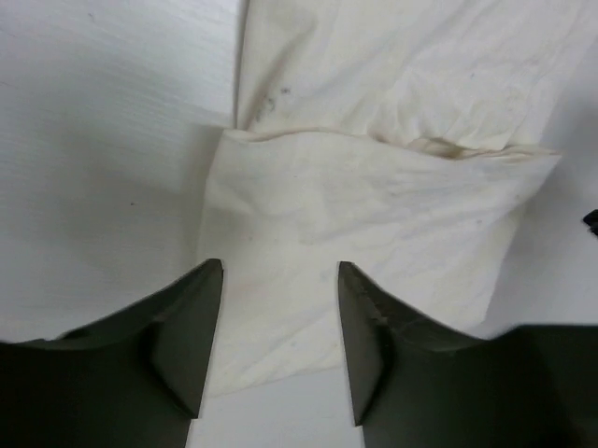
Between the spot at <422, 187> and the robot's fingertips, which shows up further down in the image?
the robot's fingertips
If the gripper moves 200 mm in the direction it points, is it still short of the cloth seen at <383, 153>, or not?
no
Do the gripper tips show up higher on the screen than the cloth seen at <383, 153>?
no
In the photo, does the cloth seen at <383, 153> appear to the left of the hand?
no
